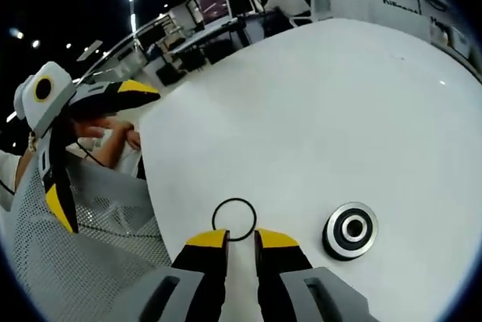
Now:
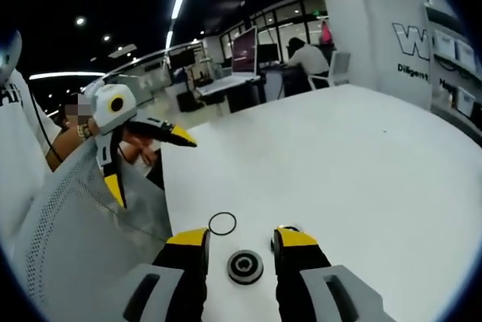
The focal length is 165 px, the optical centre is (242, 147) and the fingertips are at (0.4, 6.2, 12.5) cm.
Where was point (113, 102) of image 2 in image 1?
[37, 88]
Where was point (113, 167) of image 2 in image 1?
[54, 176]
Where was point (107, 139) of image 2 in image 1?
[46, 141]
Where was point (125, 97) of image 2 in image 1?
[53, 75]
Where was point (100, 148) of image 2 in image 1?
[40, 156]
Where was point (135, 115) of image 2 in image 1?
[74, 95]
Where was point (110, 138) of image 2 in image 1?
[50, 137]
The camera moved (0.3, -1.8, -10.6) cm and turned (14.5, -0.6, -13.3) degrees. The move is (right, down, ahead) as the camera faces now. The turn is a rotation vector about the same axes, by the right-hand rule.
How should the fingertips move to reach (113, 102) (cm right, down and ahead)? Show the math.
Match in image 1: (37, 88)
Lens distortion: too large to triangulate
Depth ≈ 18.0 cm
Right of the camera ≈ -18.8 cm
Down from the camera ≈ -6.6 cm
Offset = (right, down, depth) - fingertips = (-18.8, -6.6, 18.0) - (0.4, 6.2, 12.5) = (-19.2, -12.8, 5.5) cm
Between the fingers? no
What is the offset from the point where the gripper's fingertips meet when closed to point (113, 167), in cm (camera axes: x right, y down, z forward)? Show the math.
Match in image 1: (54, 176)
Lens distortion: too large to triangulate
Depth ≈ 17.9 cm
Right of the camera ≈ -18.1 cm
Down from the camera ≈ 2.7 cm
Offset = (right, down, depth) - fingertips = (-18.1, 2.7, 17.9) - (0.4, 6.2, 12.5) = (-18.5, -3.5, 5.4) cm
Between the fingers? no
